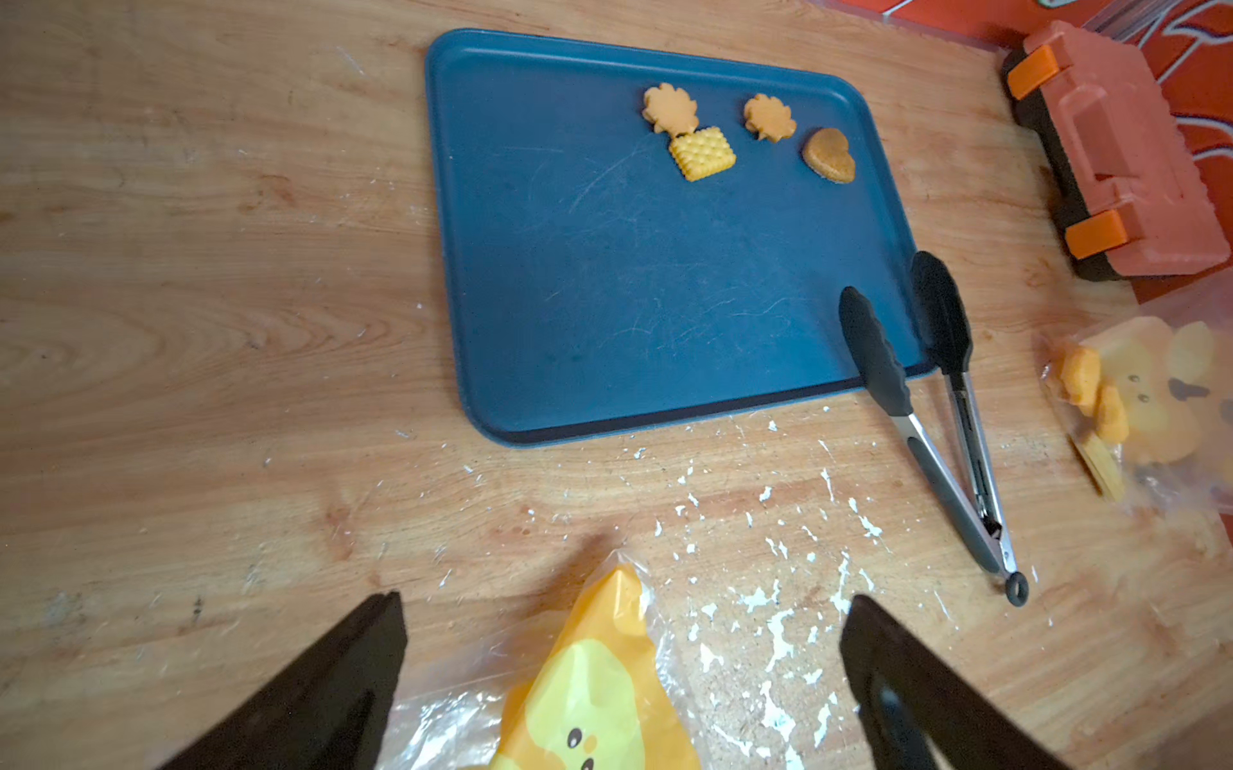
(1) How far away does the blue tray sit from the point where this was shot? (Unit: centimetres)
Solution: 28.5 centimeters
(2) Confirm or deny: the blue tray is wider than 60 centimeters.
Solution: no
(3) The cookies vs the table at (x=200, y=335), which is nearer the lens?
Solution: the table
